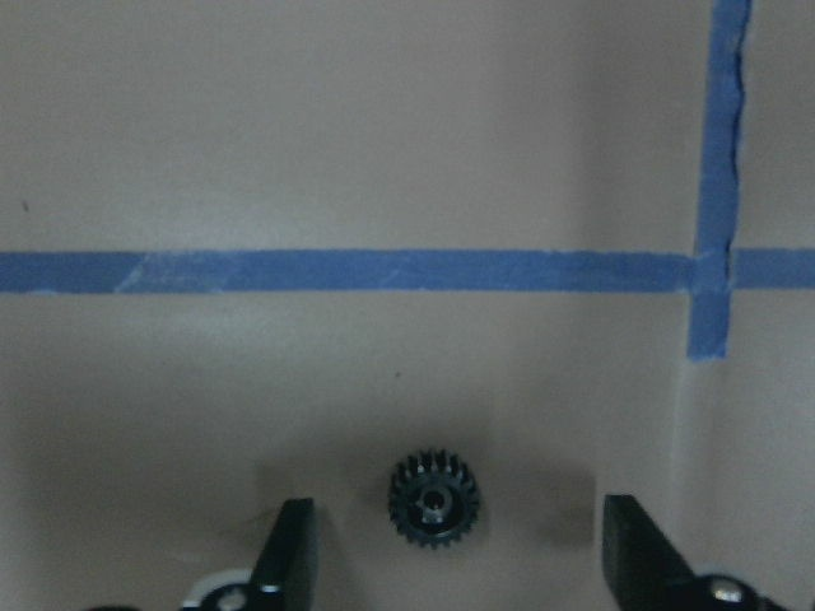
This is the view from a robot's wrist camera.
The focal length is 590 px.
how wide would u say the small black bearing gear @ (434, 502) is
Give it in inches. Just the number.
0.9
